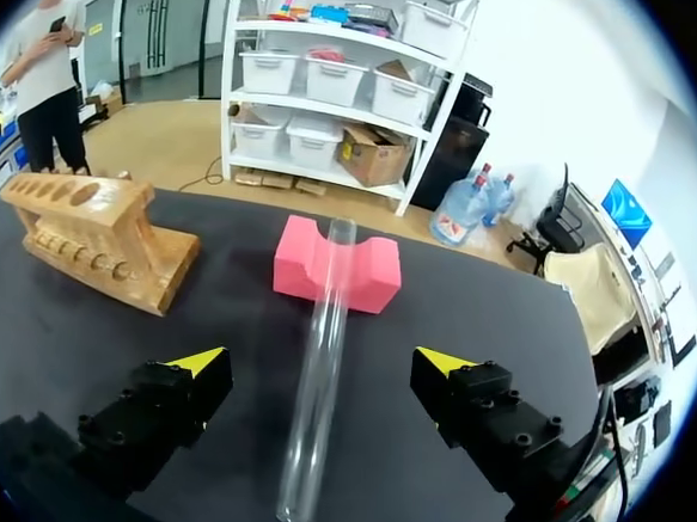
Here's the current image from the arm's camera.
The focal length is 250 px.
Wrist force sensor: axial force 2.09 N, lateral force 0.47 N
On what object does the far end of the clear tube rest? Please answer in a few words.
On the pink notched block.

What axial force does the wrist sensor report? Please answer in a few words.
2.09 N

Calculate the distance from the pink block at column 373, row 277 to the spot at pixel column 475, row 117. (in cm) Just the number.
165.5

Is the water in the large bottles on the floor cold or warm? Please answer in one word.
Unknown

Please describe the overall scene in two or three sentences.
A clear tube rests on a pink notched block on a dark tabletop, with a wooden rack with holes to the left and two black gripper parts with yellow areas in the foreground. Behind the table stands a white shelving unit holding white bins and a cardboard box, with large water bottles on the floor beside it. A person holding a phone stands at the upper left, and a desk with a chair and a lit screen is at the right.

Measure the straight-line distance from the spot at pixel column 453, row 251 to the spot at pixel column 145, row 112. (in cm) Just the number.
365.1

